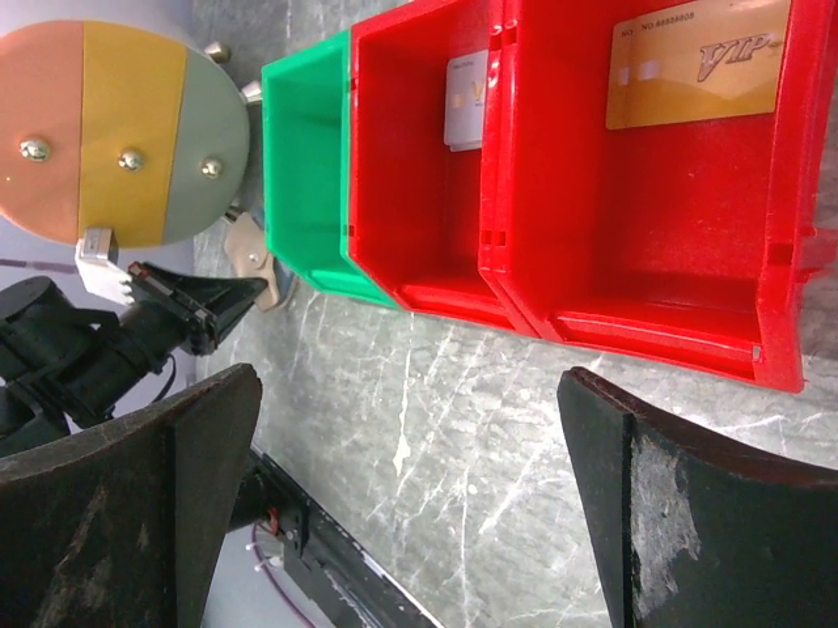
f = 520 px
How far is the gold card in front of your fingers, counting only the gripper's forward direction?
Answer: About 6.3 in.
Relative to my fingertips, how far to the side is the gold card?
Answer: 5.1 in right.
